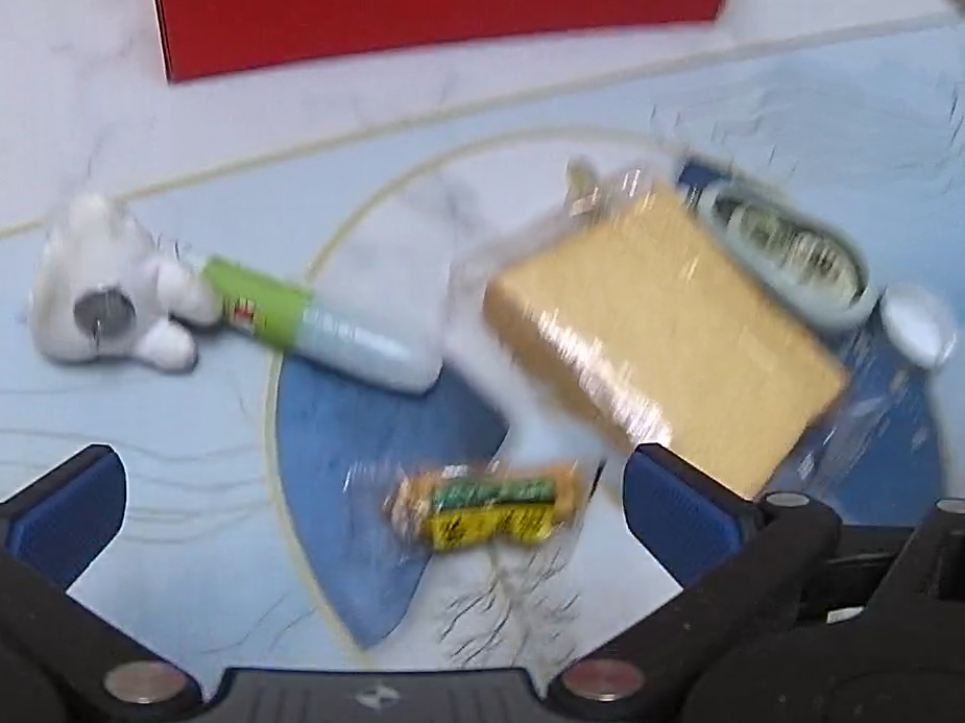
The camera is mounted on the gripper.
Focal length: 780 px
Q1. Turning the picture 90 degrees anticlockwise into portrait, which half would hold the white plush toy, the top or bottom?
A1. bottom

Q2. To slide the white plush toy toward the green-white tube, which way should I push it, right or left, from the camera's view?
A2. right

Q3. Is a small leftward camera yaw a good way to centre the green-white tube?
A3. yes

